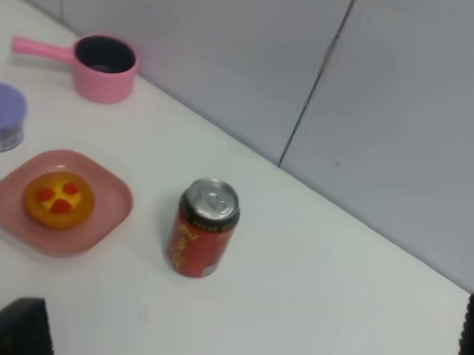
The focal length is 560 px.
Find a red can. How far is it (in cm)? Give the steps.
Pixel: (203, 228)
Endpoints: (175, 220), (231, 236)
Size in the image = sqrt((231 - 175)^2 + (236 - 220)^2) = 58 px
Real size: about 6.0 cm
Depth = focal length * real size / size in the image = 560 * 6.0 / 58 = 57.9 cm
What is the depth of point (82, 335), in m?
0.558
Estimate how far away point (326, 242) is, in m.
0.733
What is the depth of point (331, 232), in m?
0.746
